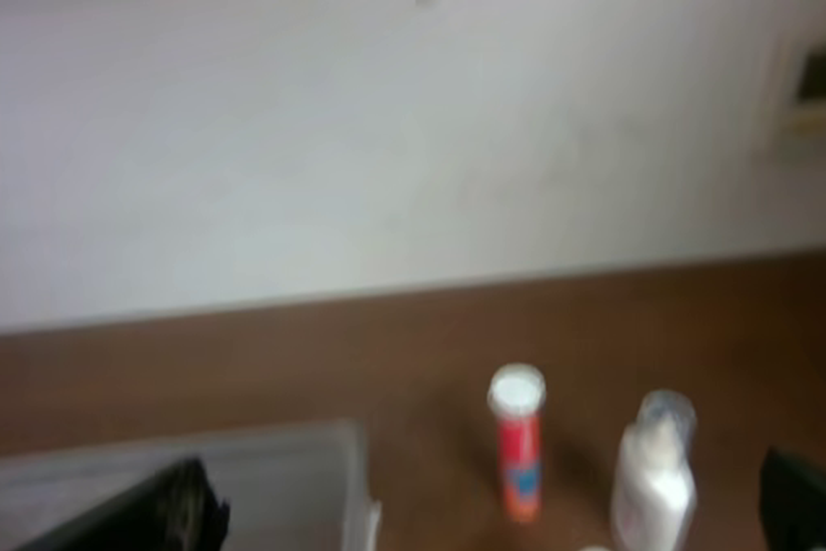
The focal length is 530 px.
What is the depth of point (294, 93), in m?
0.53
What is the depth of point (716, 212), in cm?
63.6
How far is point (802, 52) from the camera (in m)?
0.53
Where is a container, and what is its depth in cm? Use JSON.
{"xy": [284, 471], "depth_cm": 40.0}
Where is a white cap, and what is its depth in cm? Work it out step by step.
Position in the image: (517, 388)
Edges: (489, 391), (544, 391)
Apparent span = 544 − 489 = 55 px
Real span ≈ 3.6 cm
Distance from the camera = focal length × real span ÷ apparent span = 530 × 3.6 ÷ 55 = 34.7 cm
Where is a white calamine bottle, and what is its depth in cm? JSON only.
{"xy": [654, 491], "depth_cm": 32.3}
